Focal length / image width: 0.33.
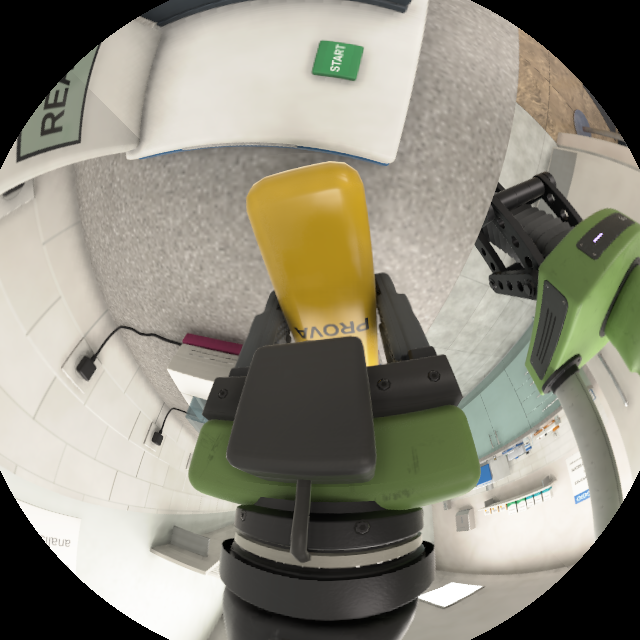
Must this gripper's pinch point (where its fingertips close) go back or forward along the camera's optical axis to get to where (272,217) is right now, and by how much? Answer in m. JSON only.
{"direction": "back", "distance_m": 0.070}

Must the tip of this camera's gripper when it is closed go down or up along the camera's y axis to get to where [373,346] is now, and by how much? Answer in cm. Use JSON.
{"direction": "down", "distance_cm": 3.6}

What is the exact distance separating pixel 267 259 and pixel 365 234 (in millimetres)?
51

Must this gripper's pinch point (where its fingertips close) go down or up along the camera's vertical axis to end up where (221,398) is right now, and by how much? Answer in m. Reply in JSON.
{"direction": "down", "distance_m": 0.048}

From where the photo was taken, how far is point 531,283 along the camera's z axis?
23.0cm

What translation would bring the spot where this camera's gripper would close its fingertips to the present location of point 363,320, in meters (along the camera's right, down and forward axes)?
(0.018, 0.018, -0.032)

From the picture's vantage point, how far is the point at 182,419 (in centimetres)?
63.7

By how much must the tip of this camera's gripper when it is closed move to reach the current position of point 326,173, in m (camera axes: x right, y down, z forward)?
(-0.005, -0.045, -0.081)

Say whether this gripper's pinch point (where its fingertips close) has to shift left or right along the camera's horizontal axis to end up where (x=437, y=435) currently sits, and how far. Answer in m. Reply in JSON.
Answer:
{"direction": "right", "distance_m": 0.025}

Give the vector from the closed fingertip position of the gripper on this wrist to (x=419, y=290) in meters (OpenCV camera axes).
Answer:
(0.119, -0.020, 0.093)

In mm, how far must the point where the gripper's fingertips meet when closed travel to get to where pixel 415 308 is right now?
164

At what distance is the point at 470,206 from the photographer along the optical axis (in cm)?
17.3

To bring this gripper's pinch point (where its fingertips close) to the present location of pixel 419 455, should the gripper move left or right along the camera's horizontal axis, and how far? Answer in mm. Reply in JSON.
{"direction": "right", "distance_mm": 18}

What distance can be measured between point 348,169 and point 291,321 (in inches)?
3.54

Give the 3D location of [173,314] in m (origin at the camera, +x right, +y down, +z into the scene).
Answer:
(-0.242, -0.009, 0.295)

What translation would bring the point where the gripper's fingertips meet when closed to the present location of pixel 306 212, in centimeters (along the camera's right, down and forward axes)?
(-1.4, -3.0, -7.1)

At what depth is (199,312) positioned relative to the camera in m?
0.290

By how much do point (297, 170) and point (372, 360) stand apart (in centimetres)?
13.0

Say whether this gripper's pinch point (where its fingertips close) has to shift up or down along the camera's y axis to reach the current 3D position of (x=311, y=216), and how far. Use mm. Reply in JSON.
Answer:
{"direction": "up", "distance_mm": 28}

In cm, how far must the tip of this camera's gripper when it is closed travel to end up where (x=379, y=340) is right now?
17.9
